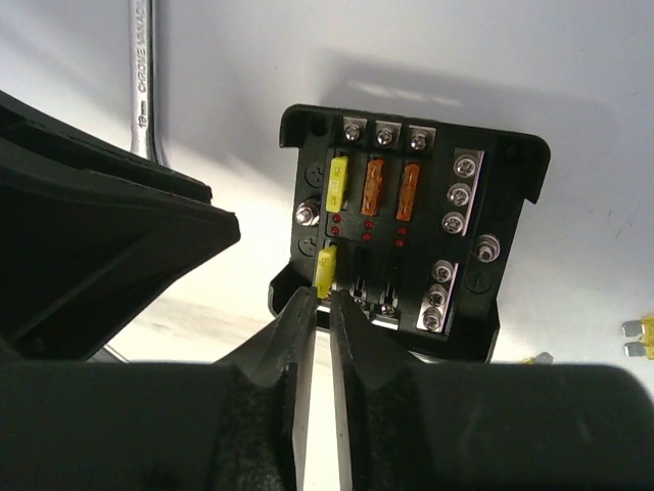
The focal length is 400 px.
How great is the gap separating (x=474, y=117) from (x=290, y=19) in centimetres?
8.3

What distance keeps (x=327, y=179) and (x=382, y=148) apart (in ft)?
0.074

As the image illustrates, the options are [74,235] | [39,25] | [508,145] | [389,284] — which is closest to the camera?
[74,235]

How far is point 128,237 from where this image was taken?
0.117m

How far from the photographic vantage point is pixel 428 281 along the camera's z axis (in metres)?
0.149

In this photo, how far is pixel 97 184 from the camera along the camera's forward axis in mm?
105

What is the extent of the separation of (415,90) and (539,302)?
10.0cm

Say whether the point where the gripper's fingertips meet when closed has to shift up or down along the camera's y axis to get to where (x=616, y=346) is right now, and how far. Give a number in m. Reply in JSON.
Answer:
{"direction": "down", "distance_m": 0.022}

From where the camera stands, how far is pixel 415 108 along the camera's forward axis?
0.157 m

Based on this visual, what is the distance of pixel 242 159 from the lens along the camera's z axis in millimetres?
186

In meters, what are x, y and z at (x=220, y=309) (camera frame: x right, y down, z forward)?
(-0.060, 0.033, 0.218)

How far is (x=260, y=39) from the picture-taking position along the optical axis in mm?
167

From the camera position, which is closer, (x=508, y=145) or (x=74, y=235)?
(x=74, y=235)

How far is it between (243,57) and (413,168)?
0.092m

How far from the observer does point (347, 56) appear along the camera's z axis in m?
0.158

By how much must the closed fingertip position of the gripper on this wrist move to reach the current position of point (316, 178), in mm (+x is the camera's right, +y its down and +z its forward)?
(0, -45, 7)

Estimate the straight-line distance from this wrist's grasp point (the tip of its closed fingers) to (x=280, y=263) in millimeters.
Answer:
53

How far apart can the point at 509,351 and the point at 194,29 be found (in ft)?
0.648

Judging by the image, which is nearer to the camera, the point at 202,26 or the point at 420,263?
the point at 420,263

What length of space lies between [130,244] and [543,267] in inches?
5.96

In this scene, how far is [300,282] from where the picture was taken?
0.170m

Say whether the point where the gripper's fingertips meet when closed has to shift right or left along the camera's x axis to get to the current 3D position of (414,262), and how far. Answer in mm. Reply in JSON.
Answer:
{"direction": "right", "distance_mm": 37}

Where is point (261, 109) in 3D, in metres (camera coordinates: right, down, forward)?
(-0.030, -0.061, 0.176)

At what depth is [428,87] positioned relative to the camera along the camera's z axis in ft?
0.502

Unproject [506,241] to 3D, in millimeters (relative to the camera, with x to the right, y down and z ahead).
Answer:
(62, -2, 141)

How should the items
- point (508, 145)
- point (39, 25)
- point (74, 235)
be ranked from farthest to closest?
point (39, 25) → point (508, 145) → point (74, 235)
